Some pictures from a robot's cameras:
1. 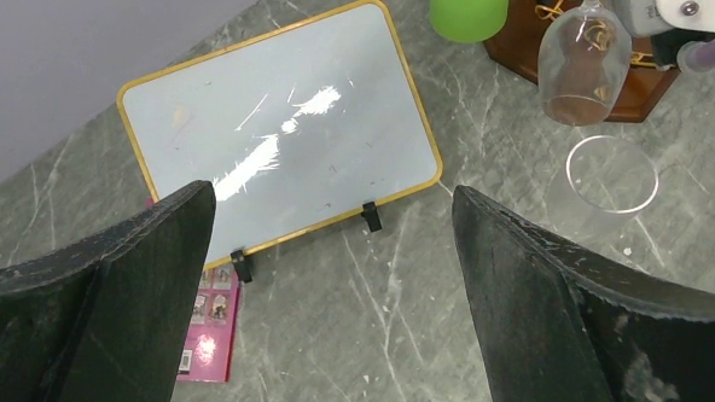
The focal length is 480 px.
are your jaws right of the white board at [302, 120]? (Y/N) Y
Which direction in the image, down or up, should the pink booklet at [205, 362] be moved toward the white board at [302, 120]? up
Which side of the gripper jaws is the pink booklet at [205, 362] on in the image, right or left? left
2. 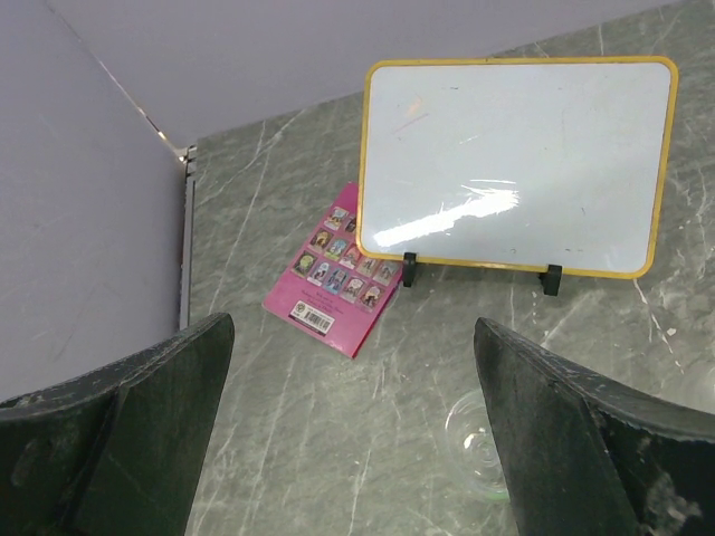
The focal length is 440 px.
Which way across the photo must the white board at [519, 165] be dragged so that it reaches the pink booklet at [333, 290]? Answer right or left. left
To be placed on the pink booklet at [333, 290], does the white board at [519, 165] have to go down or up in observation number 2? down
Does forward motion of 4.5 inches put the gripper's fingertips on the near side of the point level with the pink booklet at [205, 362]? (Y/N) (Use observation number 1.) N
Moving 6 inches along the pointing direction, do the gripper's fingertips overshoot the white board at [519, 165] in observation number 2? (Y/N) N
